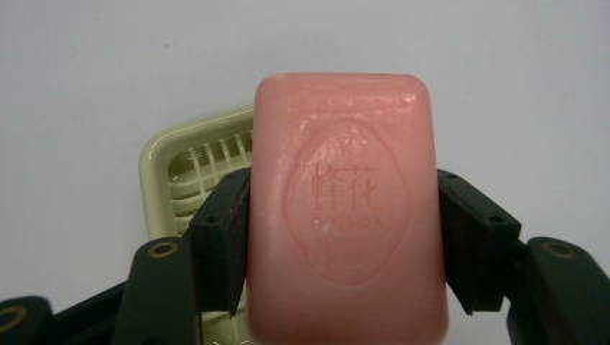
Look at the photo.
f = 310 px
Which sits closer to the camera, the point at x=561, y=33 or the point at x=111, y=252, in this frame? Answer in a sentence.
The point at x=111, y=252 is closer.
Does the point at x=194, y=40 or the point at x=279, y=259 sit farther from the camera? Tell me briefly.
The point at x=194, y=40, I'd say.
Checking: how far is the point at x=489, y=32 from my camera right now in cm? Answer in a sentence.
The camera is 22.8 cm from the point at x=489, y=32.
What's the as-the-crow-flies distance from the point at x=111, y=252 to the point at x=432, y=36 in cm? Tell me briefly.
Close to 25.3 cm.
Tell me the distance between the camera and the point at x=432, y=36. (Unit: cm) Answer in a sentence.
I'd say 22.6 cm.
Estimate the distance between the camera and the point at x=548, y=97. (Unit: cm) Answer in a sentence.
I'd say 20.8 cm.
